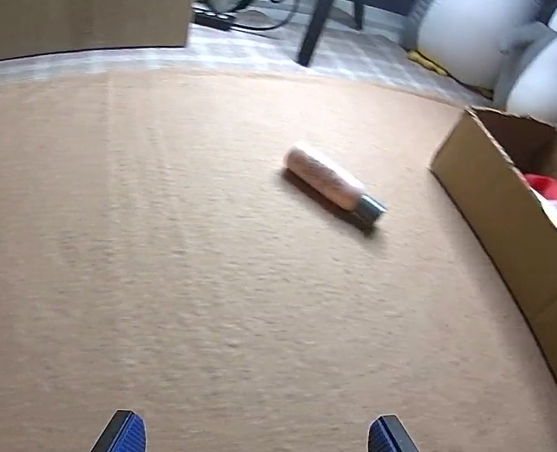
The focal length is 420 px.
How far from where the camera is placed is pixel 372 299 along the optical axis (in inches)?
8.84

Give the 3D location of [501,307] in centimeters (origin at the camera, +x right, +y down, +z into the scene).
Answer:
(15.3, 4.9, 25.6)

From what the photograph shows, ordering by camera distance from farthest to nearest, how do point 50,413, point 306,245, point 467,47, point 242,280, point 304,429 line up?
1. point 467,47
2. point 306,245
3. point 242,280
4. point 304,429
5. point 50,413

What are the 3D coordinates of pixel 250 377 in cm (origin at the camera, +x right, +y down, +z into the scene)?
(-1.2, 6.6, 17.6)

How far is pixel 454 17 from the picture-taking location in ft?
1.505

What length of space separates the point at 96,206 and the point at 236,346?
0.109m

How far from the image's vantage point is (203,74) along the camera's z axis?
1.088ft

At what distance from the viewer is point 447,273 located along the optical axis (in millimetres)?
258

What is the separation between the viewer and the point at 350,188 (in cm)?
25.8

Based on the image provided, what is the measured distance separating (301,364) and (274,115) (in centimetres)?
19.7

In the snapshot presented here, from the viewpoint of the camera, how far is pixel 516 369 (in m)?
0.224

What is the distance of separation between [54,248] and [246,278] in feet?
0.327

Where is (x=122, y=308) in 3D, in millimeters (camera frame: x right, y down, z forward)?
(-71, 36, 181)

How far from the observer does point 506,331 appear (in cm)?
24.2

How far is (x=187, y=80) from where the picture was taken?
12.64 inches

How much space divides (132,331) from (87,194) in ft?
0.294

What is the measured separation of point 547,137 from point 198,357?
0.404m

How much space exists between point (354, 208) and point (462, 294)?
0.088 meters

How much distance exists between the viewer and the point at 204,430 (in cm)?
15.5

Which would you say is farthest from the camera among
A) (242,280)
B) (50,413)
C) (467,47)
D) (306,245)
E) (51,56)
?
(467,47)

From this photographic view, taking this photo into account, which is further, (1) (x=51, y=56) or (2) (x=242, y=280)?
(1) (x=51, y=56)

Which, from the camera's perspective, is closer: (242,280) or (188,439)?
(188,439)

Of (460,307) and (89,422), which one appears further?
(460,307)
